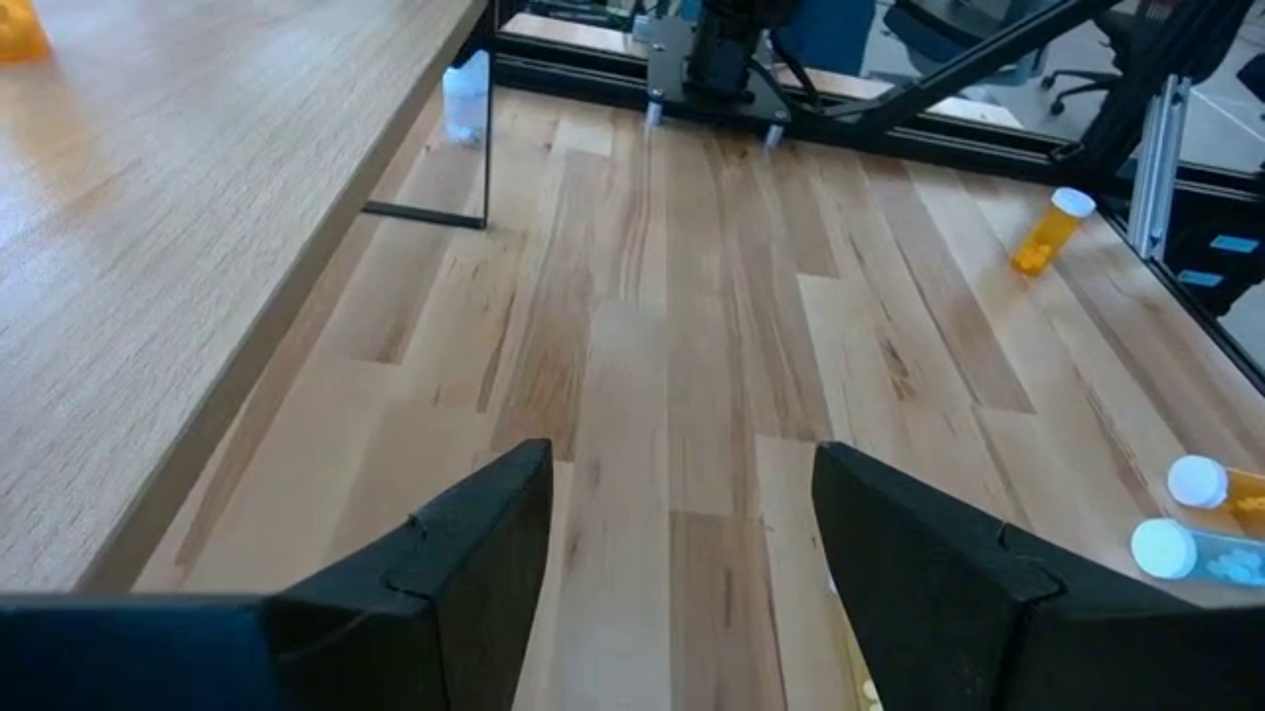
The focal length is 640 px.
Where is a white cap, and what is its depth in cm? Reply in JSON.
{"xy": [1161, 544], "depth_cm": 29.6}
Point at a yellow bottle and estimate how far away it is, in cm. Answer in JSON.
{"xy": [1070, 208], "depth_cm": 43.7}
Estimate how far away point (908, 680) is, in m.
0.079
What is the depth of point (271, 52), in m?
0.208
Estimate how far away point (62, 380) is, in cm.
11.0
